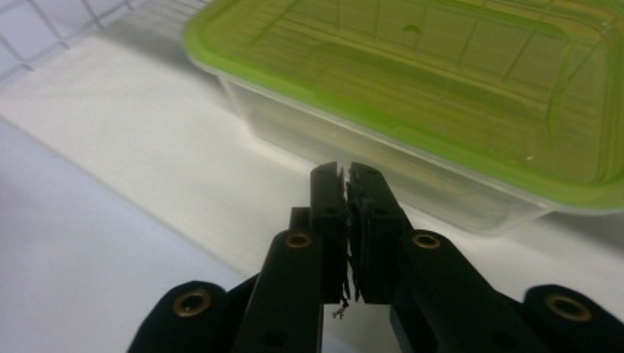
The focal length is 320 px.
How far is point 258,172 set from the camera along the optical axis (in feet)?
0.469

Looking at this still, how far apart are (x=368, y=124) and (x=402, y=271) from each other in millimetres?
43

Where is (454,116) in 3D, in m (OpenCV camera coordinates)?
(0.072, -0.030, 0.160)

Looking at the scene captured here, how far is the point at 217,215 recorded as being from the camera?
5.20 inches

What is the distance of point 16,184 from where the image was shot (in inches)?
6.23

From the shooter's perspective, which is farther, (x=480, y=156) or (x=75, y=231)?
(x=75, y=231)

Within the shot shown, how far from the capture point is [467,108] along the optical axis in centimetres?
16.3

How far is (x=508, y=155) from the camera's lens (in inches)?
5.74

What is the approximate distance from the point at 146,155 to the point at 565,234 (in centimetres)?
18.1

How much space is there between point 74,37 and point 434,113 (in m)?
0.225

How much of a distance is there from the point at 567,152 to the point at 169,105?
0.195 m

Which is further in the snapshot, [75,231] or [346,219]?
[75,231]

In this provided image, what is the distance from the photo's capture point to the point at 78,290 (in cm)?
12.9

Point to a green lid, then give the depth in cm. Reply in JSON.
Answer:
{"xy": [434, 88], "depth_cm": 17.0}

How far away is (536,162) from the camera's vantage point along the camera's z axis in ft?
0.469

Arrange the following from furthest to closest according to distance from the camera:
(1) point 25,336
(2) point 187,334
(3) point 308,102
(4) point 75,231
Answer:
(4) point 75,231
(1) point 25,336
(3) point 308,102
(2) point 187,334

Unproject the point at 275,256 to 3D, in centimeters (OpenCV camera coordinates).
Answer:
(-0.7, 1.7, 6.7)

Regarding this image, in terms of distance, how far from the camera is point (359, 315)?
0.110 metres
